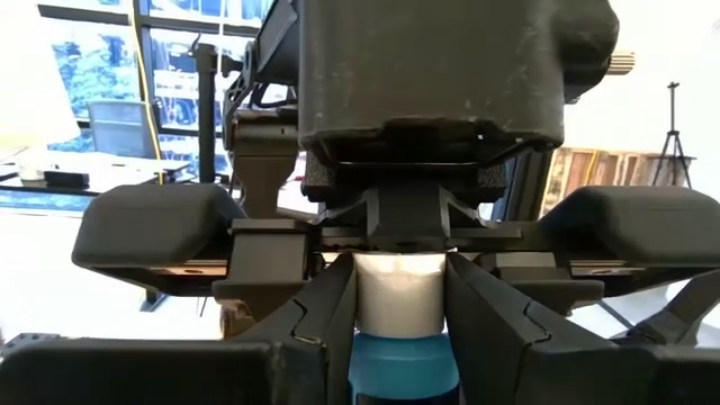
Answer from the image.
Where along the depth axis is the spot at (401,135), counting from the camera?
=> 0.083 metres.
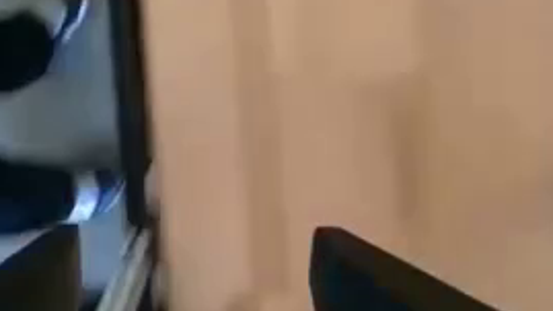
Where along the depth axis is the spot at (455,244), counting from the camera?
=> 0.439 metres.
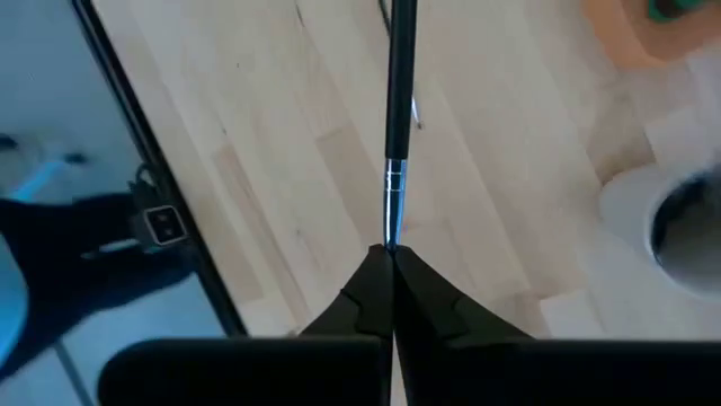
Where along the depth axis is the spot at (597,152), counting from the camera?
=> 0.330 metres.
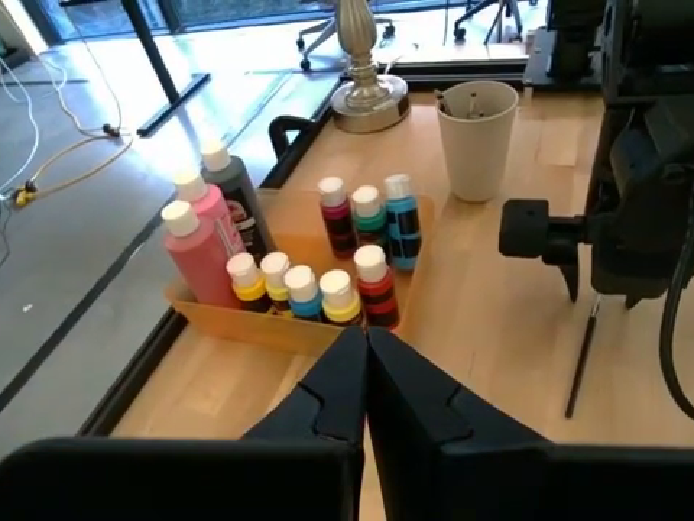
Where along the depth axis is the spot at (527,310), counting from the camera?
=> 0.467 metres.
